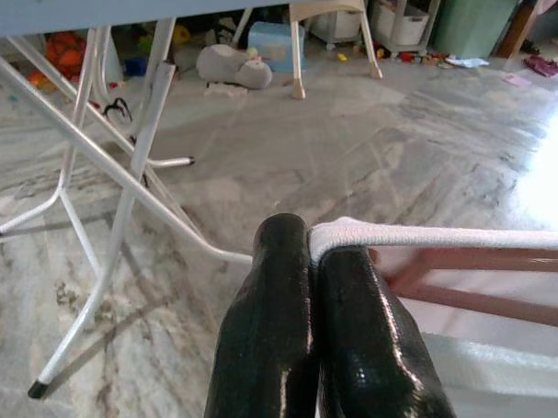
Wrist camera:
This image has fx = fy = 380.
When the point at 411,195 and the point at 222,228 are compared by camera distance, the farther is the point at 411,195.
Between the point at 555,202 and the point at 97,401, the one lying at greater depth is the point at 555,202.
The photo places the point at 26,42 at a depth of 75.7 cm.
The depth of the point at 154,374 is 77.5 cm.
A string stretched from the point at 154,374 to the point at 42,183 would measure 77.1 cm.
